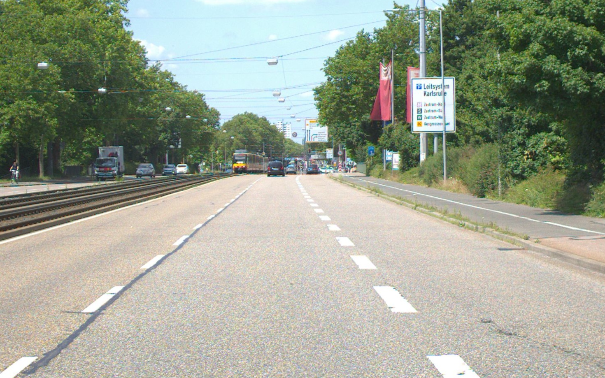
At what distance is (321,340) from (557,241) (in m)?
14.2

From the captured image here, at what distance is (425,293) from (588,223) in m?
14.9

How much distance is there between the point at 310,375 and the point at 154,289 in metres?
6.66

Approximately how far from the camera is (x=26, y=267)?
778 inches

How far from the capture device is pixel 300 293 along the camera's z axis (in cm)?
1602

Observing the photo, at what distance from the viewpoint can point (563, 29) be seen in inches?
1339

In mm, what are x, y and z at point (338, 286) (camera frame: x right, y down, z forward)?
(434, 1156, 16926)

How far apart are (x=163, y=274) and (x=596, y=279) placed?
223 inches

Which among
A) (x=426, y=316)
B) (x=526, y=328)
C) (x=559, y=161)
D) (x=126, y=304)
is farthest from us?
(x=559, y=161)

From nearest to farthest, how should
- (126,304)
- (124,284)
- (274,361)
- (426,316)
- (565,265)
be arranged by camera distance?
(274,361)
(426,316)
(126,304)
(124,284)
(565,265)

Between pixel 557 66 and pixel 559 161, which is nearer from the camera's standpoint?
pixel 557 66

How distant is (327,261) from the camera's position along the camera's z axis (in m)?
21.0

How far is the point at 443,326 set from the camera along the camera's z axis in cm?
1271

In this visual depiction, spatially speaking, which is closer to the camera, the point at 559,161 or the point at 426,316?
the point at 426,316

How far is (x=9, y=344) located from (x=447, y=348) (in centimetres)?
360

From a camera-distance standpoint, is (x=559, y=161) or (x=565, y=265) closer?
(x=565, y=265)

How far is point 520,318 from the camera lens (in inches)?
534

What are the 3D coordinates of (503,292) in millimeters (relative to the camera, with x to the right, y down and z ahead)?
(2309, 1187, 16198)

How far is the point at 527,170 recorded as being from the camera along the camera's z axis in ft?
156

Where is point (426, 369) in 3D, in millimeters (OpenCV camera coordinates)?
(913, 1316, 10353)

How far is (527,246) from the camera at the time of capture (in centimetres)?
2566

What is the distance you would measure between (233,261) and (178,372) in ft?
36.2

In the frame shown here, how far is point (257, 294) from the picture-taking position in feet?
52.0
